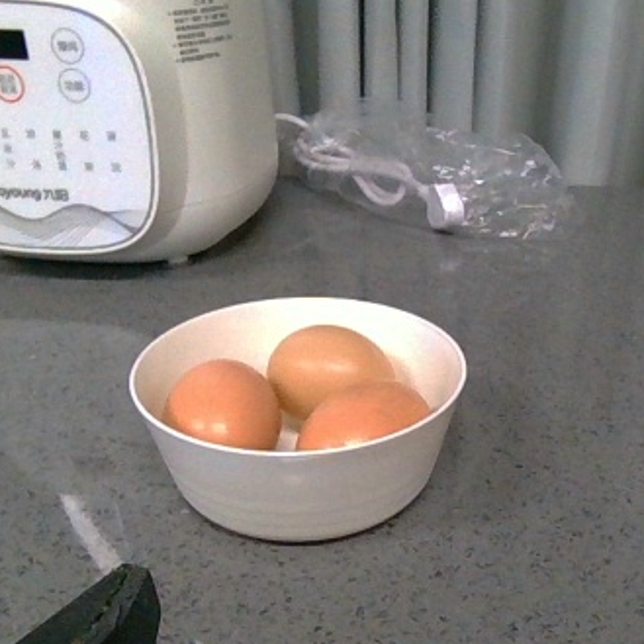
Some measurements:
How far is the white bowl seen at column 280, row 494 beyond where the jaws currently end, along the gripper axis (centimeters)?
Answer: 12.3
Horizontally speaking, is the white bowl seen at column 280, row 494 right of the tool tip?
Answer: no
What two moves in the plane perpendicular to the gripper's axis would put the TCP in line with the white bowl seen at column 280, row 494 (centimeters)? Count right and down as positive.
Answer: -4.5, 7.4
